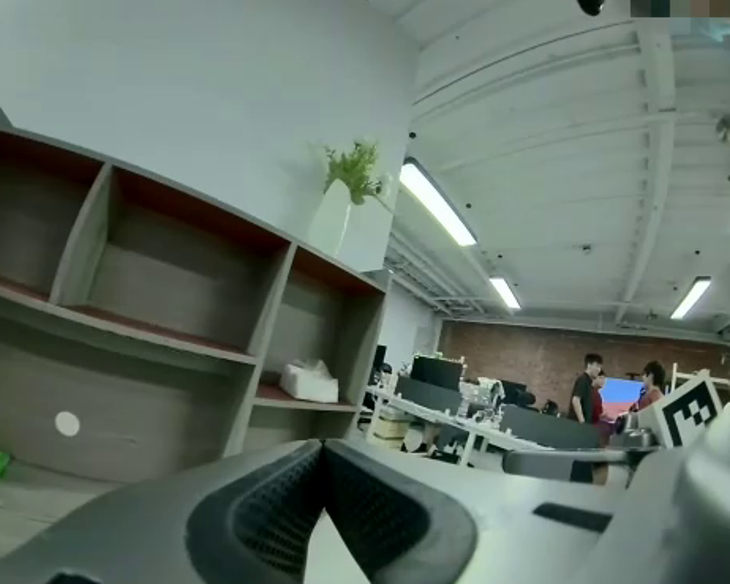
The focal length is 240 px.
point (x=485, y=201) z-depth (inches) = 97.1
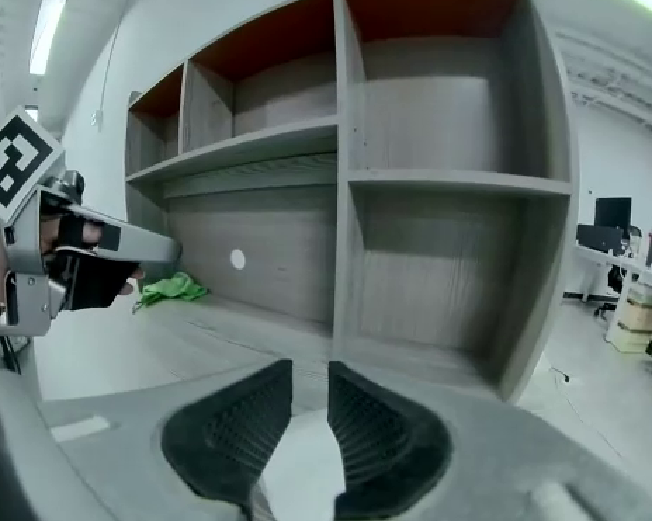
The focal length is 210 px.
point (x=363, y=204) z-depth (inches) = 12.2
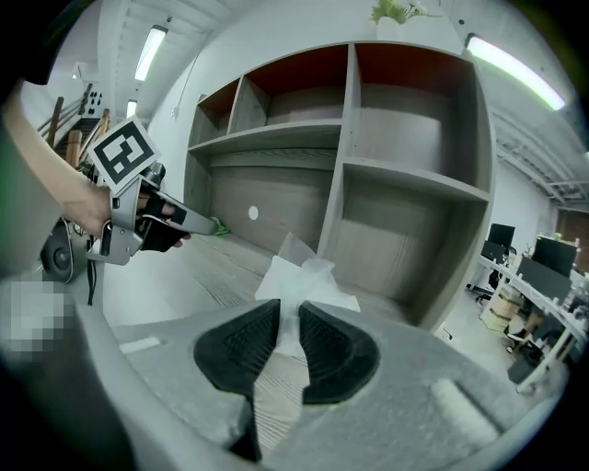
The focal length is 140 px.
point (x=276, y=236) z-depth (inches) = 17.8
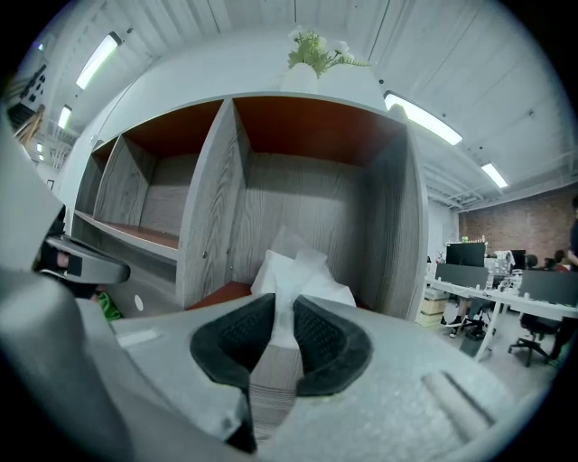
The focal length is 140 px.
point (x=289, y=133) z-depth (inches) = 7.8
